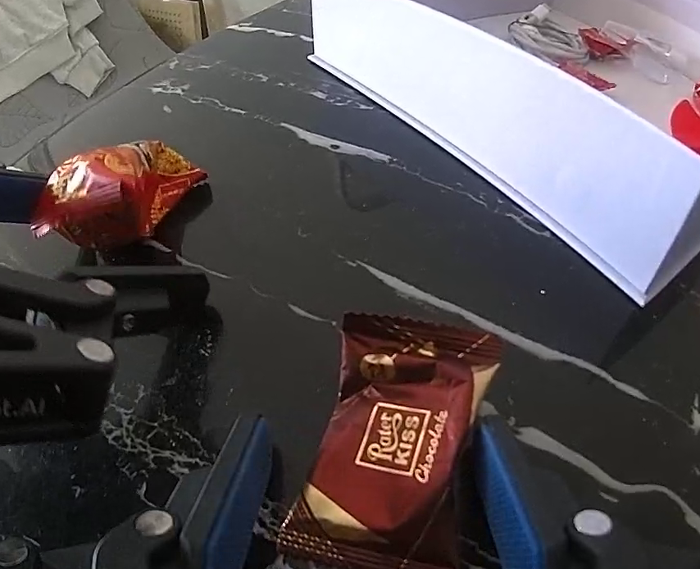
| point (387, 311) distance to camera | 15.6 cm. |
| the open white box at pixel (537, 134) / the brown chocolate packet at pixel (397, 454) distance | 11.8 cm. |
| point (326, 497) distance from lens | 10.9 cm. |
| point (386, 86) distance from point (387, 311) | 12.4 cm. |
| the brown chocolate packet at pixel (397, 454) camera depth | 11.3 cm. |
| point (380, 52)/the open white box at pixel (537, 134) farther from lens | Point (380, 52). |
